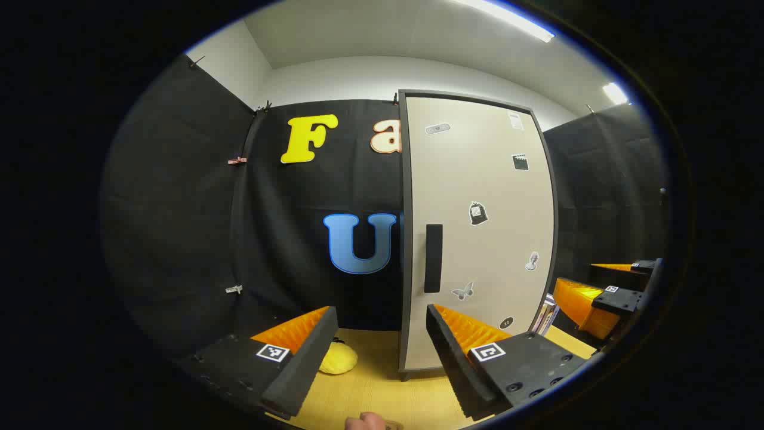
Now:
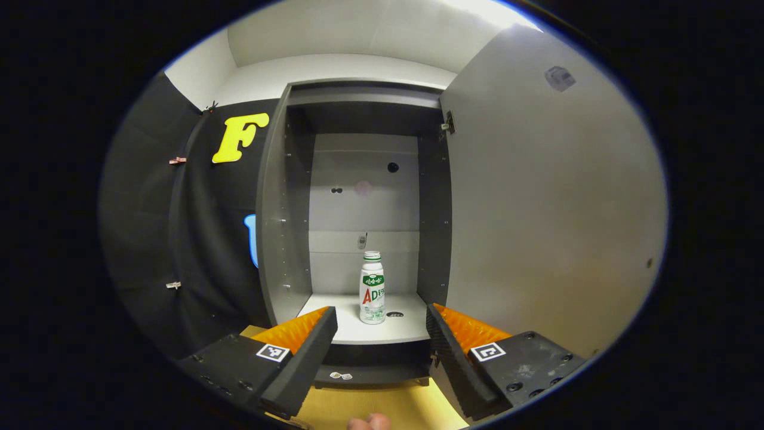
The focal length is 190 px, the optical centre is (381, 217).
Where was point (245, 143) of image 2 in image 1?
[316, 144]
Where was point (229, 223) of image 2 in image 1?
[305, 223]
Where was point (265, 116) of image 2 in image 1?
[333, 117]
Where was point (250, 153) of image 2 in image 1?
[325, 153]
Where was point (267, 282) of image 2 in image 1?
[412, 275]
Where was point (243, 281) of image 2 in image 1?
[321, 285]
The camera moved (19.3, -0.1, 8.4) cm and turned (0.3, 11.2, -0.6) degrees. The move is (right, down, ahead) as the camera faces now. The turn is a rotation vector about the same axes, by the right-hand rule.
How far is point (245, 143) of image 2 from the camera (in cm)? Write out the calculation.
Match in image 1: (316, 144)
Lens distortion: too large to triangulate
Depth by eye ≈ 70.4 cm
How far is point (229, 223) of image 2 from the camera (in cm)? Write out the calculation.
Match in image 1: (305, 223)
Lens distortion: too large to triangulate
Depth by eye ≈ 67.7 cm
